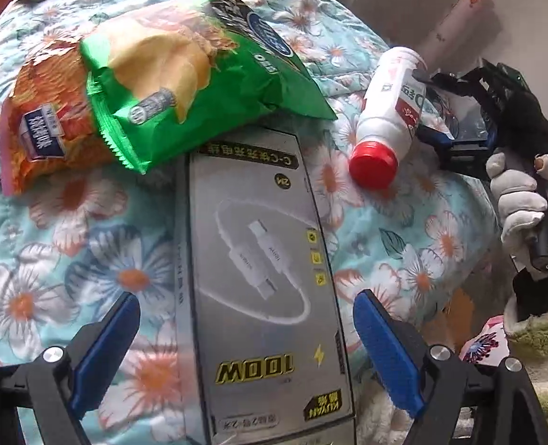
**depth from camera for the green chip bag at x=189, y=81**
Around 14.7 cm

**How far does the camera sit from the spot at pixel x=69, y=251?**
Around 13.5 cm

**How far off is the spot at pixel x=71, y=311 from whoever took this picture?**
Around 12.4 cm

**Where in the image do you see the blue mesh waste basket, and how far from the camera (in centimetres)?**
Not in this picture

